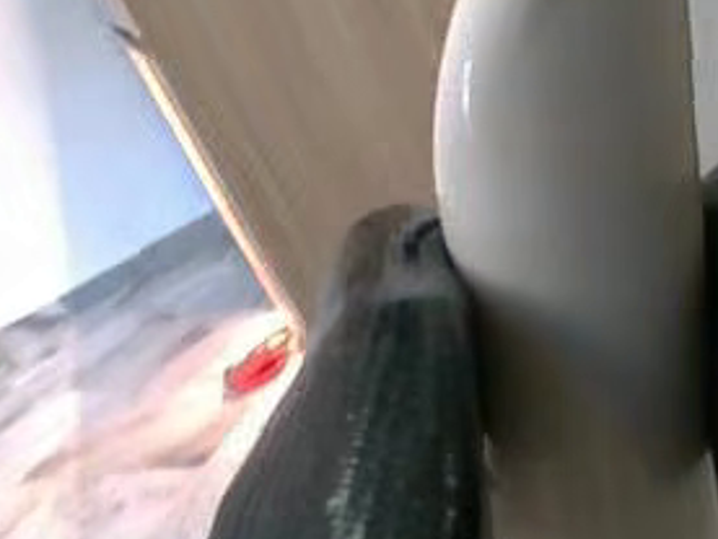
Operator: How far back from the lens is the curved white grip @ (563, 138), in cm?
Robot: Approx. 7.2 centimetres.
Operator: From this vantage point, how far off is point (566, 382), in cm?
Robot: Approx. 8.2 centimetres.
Operator: Point (535, 130) — depth, in cm?
Robot: Approx. 7.2 centimetres.
Operator: For this image, determine the depth of point (620, 149). Answer in cm.
Robot: Approx. 7.3 centimetres.
Operator: The curved white grip @ (563, 138) from point (620, 149), distance, in cm?
Robot: Approx. 0.4 centimetres.
Operator: Point (628, 24) from point (511, 270), distance, in cm?
Robot: Approx. 2.0 centimetres.
Operator: Point (511, 270) is how far from the camera, in cm?
Robot: Approx. 7.8 centimetres.
